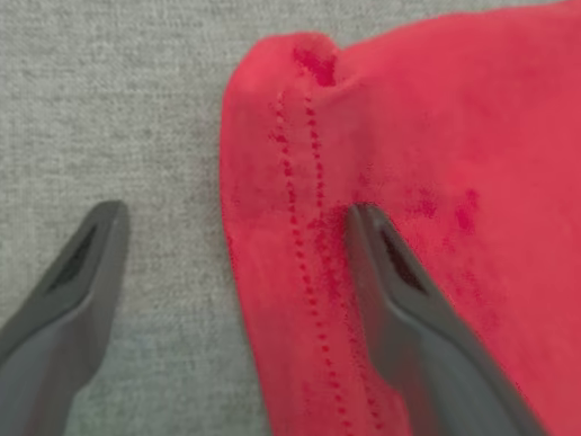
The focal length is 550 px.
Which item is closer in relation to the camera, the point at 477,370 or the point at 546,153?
the point at 477,370

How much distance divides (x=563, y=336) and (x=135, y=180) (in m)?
0.09

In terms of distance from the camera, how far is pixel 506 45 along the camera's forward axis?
13.3 cm

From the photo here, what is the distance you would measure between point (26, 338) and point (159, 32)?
0.07m

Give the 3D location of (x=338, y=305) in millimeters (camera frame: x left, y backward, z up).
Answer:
(-9, -105, -16)

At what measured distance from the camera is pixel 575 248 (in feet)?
0.41

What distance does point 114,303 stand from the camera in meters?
0.09

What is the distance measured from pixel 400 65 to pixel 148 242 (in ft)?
0.22

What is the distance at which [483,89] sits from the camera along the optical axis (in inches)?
5.05

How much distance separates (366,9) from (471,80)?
29 mm

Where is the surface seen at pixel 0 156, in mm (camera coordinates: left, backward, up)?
(53, -95, 12)

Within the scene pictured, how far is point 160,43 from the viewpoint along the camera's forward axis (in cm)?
11.1

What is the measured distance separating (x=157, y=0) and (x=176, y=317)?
2.66 inches

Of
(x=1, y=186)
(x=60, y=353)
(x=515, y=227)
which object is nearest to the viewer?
(x=60, y=353)

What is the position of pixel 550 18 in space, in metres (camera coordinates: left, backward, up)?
(-0.064, -0.141, 0.050)

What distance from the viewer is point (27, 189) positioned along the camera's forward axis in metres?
0.10

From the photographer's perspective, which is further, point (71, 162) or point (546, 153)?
point (546, 153)

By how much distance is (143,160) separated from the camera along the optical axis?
0.338 feet

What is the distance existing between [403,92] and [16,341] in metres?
0.09

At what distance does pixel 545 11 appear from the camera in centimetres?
14.2

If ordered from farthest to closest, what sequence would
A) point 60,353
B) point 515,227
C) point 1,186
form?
point 515,227, point 1,186, point 60,353

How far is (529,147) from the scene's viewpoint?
0.423ft

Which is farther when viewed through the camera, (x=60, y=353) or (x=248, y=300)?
(x=248, y=300)
